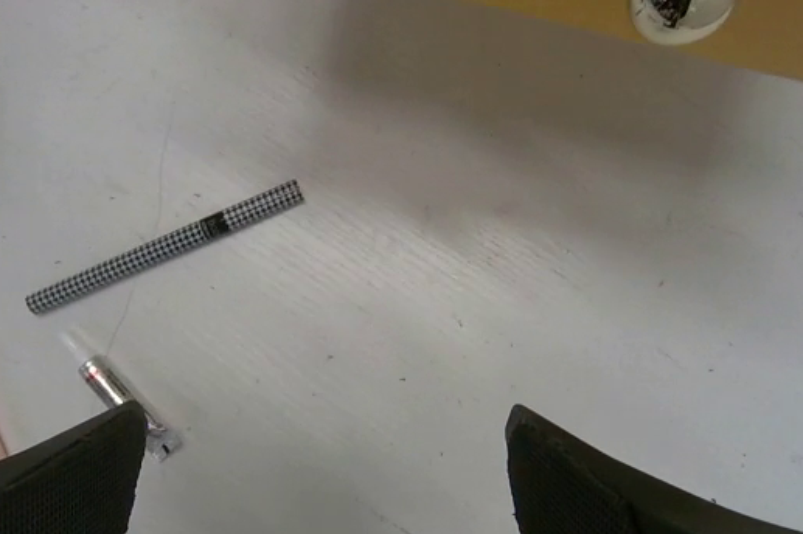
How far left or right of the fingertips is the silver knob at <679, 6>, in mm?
right: 76
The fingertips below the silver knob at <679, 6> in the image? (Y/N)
Y
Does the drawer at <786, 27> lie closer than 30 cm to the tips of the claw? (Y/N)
Y
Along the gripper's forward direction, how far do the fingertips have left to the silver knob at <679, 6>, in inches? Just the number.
2.2
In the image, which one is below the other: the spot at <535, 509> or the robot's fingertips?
the spot at <535, 509>
